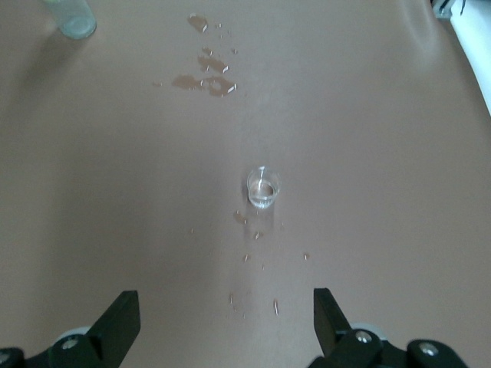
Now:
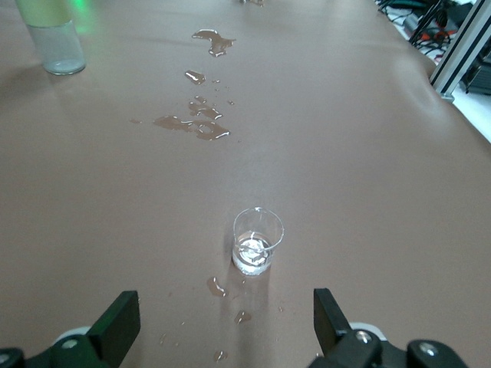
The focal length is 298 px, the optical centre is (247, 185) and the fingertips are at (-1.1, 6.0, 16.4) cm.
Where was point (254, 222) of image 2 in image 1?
[261, 175]
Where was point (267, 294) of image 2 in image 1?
[273, 220]
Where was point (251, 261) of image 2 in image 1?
[261, 200]
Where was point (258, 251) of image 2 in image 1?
[265, 193]
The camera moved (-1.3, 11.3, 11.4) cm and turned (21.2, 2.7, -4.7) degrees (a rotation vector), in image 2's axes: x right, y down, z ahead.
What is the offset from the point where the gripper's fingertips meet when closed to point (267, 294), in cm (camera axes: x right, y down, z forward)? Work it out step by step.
Match in image 1: (273, 220)
Lens distortion: small
Corrected for the turn = (273, 220) rotated by (-21.2, -2.7, 4.7) degrees = (253, 344)
Parallax in y = 344 − 294 = 50 px
Pixels from centre = 344 − 185 = 159 px
Depth = (focal length × move down − pixels from centre × move ahead) / parallax = (298 × 11.3 − 159 × 11.4) / 50 = (3367.4 − 1812.6) / 50 = 1554.8 / 50 = 31.1 cm
Right of the camera = (x − centre x) × depth / focal length = (267 − 247) × 31.1 / 298 = 2.1 cm
Down from the camera = (y − centre y) × depth / focal length = (294 − 185) × 31.1 / 298 = 11.4 cm
From the fingertips = (right, down, depth) − fingertips = (2.1, 11.4, 31.1) − (-1.1, 6.0, 16.4) = (3.2, 5.4, 14.7) cm
Between the fingers? no
